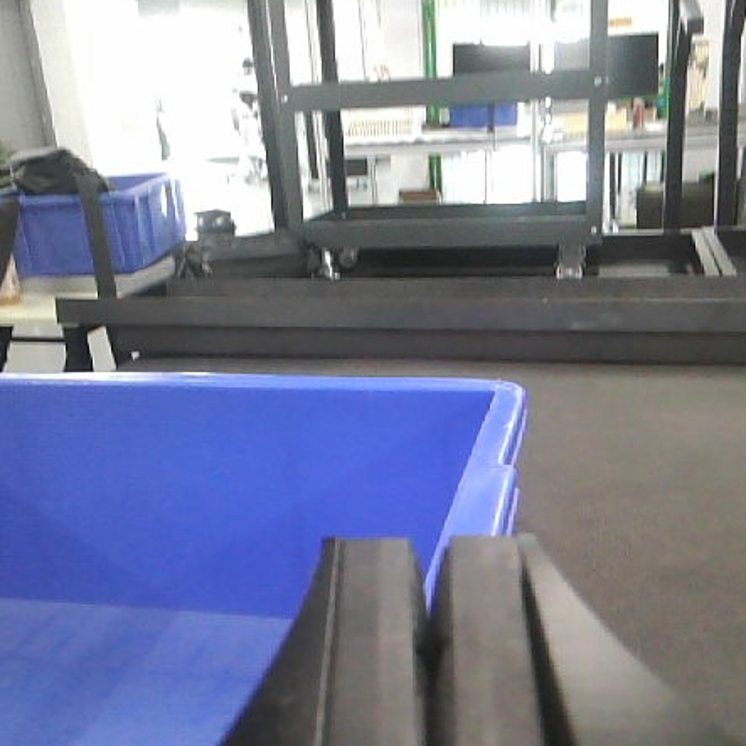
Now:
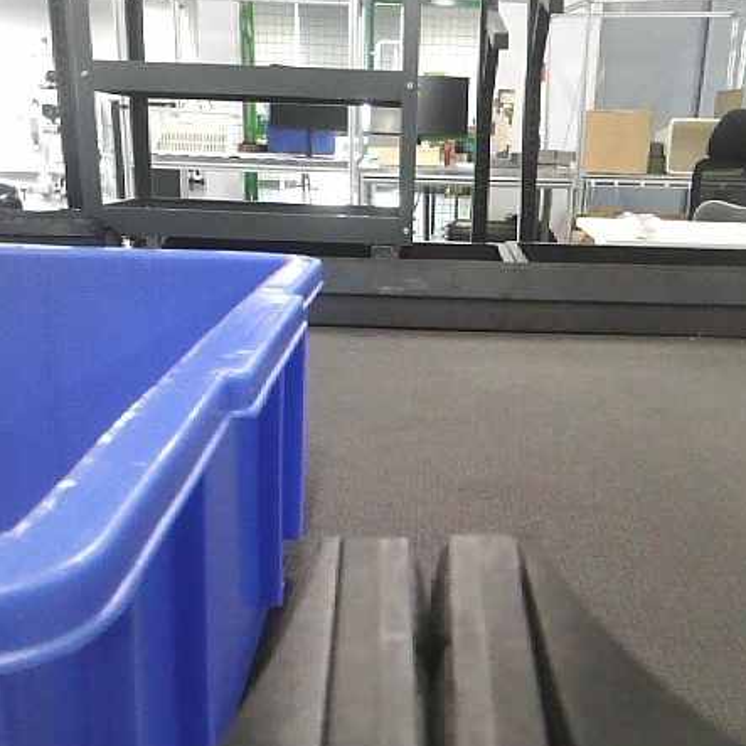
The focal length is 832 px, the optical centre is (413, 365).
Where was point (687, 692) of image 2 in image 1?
out of view
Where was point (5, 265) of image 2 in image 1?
[253, 397]
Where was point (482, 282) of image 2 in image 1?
[679, 315]
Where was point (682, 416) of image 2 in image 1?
out of view
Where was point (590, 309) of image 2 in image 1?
out of view
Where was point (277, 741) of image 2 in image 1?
on the gripper
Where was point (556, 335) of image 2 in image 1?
out of view
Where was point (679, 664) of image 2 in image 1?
out of view
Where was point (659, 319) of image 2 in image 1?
out of view
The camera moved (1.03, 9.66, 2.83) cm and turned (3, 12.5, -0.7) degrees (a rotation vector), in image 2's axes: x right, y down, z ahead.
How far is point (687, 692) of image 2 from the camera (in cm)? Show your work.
Match in image 1: out of view, so can't triangulate
Depth by eye ≈ 37.2 cm
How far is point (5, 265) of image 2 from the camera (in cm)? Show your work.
Match in image 1: (253, 397)
Lens distortion: small
With the camera's turn undone = (253, 397) rotated by (-3, -12.5, 0.7) degrees = (52, 441)
Disparity in y = 441 − 265 = 176 px
Pixels from centre = 441 − 365 = 76 px
Depth = (focal length × move down − pixels from centre × move ahead) / disparity = (832 × 9.66 − 76 × 2.83) / 176 = (8037.12 − 215.08) / 176 = 7822.04 / 176 = 44.4 cm
